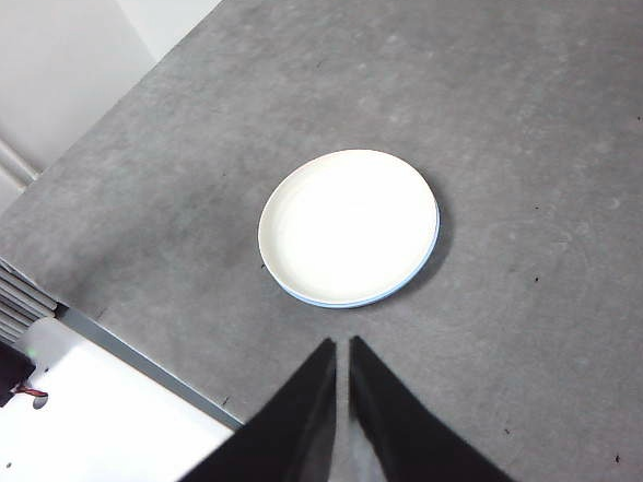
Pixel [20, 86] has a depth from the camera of 133.2 cm.
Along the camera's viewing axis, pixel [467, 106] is 61.8 cm out.
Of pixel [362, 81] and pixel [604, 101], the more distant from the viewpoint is pixel [362, 81].
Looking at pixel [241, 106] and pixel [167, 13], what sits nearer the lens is pixel [241, 106].
